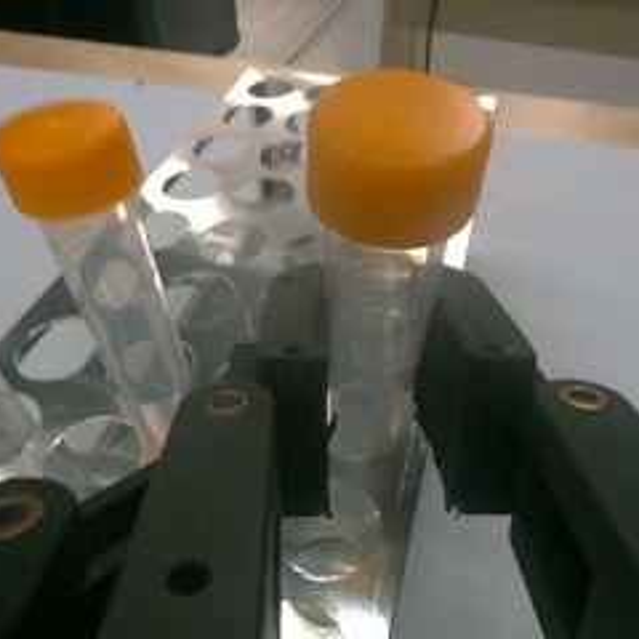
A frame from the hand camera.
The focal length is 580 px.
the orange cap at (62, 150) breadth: 0.019 m.
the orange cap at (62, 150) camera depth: 0.084 m.
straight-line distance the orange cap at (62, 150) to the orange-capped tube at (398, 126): 0.054 m.
